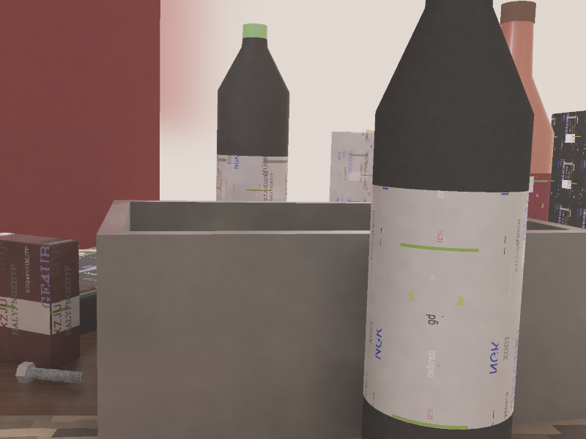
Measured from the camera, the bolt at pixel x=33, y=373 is 43.4 cm away.
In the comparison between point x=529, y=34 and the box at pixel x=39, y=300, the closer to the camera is the box at pixel x=39, y=300.
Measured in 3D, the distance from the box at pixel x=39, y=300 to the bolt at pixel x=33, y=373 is 5.4 cm.
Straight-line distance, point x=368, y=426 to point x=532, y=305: 13.6 cm.
